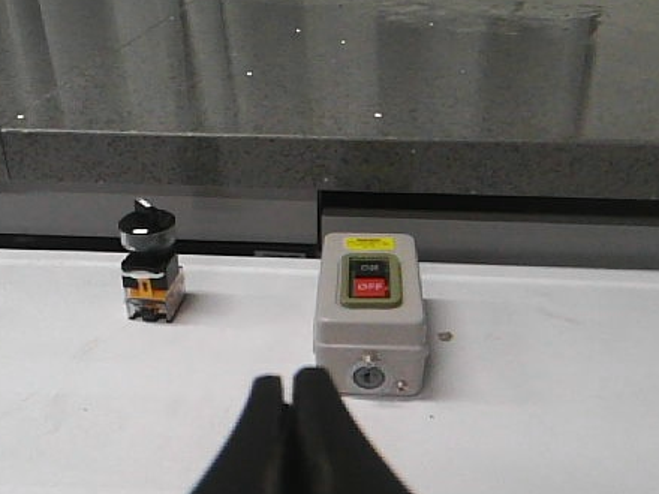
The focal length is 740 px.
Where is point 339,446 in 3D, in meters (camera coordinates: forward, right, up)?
(0.088, 0.001, -0.024)

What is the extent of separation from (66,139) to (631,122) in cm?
38.4

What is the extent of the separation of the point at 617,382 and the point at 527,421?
0.213 ft

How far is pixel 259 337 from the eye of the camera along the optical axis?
1.476 ft

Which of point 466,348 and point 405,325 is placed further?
point 466,348

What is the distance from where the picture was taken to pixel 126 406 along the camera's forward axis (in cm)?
39.2

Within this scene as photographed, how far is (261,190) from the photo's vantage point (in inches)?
20.36

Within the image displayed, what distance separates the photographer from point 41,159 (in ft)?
1.652

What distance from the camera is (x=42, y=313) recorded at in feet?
1.540

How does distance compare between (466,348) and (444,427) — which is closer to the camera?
(444,427)

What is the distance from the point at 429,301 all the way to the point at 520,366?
80 millimetres

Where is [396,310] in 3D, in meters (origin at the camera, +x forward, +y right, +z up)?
(0.384, 0.034, -0.033)

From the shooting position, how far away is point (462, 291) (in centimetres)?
49.9

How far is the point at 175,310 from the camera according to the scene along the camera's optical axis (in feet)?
1.543

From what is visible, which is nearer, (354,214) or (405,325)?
(405,325)

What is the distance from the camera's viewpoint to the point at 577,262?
0.532 m

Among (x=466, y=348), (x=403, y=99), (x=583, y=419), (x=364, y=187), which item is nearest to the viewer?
(x=583, y=419)

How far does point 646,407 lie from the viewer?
1.304 feet

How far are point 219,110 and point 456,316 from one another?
230mm

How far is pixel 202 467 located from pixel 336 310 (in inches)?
4.01

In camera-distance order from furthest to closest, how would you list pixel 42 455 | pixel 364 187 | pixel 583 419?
pixel 364 187
pixel 583 419
pixel 42 455

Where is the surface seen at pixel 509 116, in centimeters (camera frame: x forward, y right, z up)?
(52.8, 12.7, 9.3)

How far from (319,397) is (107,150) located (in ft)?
1.423
